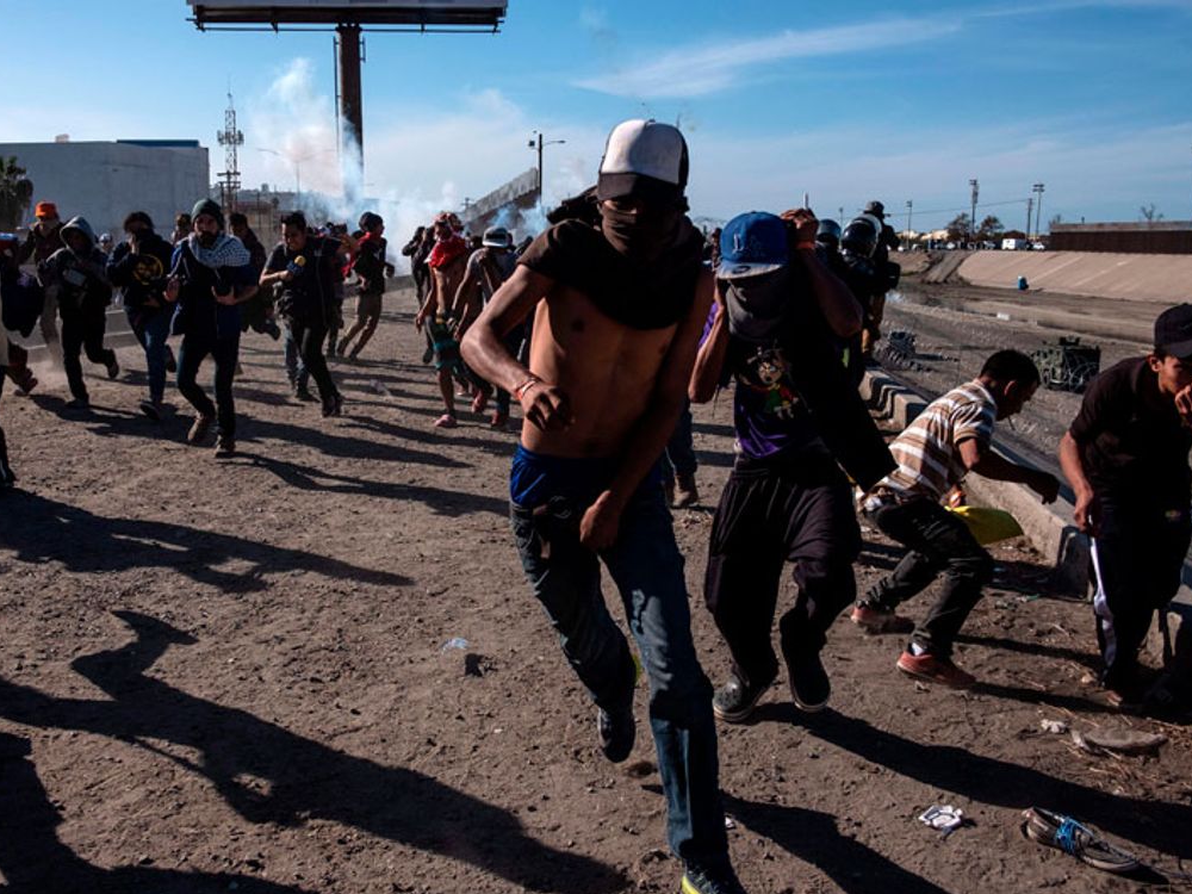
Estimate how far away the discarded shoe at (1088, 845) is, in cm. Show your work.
Edge pixels: (1022, 815), (1141, 867)
Physical span across the view ≈ 39.6 cm
Span in pixels = √((1141 − 1022)² + (867 − 815)²) = 130 px
Focal length ≈ 1070 px
Depth = focal length × physical span ÷ span in pixels = 1070 × 39.6 ÷ 130 = 325.9 cm
